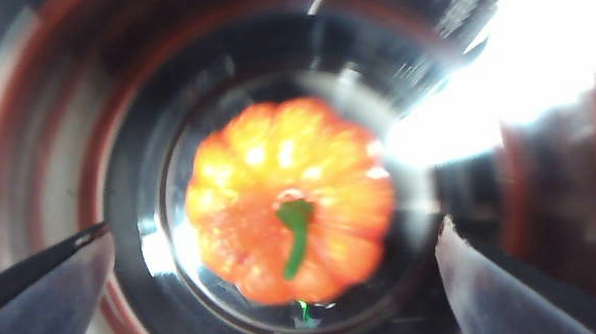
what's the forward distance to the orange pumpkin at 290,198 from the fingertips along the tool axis Estimated 3.0 cm.
